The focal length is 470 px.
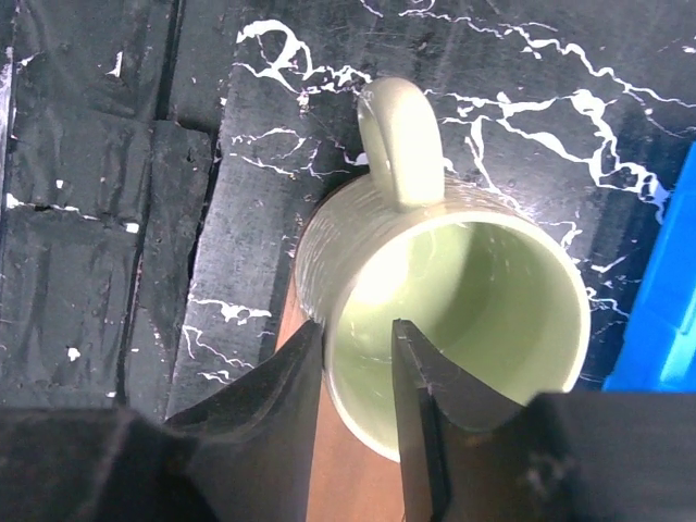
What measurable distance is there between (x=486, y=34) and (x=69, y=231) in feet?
0.76

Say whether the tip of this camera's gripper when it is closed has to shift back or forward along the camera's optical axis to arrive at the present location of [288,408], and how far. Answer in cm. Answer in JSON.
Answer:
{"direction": "back", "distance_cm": 6.8}

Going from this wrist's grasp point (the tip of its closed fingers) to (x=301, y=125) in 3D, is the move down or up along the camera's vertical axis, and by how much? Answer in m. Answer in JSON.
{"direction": "up", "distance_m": 0.087}

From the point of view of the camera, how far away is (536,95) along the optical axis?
247 mm

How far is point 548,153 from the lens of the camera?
0.842 ft

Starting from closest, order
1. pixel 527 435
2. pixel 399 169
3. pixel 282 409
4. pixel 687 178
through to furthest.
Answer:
1. pixel 527 435
2. pixel 282 409
3. pixel 399 169
4. pixel 687 178

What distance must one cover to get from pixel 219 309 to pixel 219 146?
86 mm

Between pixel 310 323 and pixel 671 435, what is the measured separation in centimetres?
11.0

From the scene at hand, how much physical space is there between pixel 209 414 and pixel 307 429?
1.28 inches

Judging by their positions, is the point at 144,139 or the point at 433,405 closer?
the point at 433,405

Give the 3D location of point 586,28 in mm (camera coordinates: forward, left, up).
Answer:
(241, -124, 121)

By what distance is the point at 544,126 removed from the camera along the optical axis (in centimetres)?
25.2

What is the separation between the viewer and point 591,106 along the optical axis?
0.25 metres

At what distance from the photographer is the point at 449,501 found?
63 millimetres

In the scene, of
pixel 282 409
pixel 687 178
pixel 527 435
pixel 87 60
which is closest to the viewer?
pixel 527 435

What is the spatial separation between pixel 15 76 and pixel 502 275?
0.770ft

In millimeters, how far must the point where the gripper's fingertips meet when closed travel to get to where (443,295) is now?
89

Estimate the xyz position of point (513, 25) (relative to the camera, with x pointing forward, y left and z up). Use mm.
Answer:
(236, -84, 119)

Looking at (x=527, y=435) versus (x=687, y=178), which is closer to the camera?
(x=527, y=435)

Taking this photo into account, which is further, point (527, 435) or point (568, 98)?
point (568, 98)

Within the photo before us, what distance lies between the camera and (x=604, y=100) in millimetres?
252

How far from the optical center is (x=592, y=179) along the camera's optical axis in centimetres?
26.4

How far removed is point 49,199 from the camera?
9.18 inches

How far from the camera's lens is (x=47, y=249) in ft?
0.79

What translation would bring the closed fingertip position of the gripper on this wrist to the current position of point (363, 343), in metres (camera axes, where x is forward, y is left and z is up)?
(0.071, -0.010, -0.019)

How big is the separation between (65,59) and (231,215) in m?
0.10

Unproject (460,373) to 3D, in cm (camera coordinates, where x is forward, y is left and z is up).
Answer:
(9.5, -2.3, -2.3)
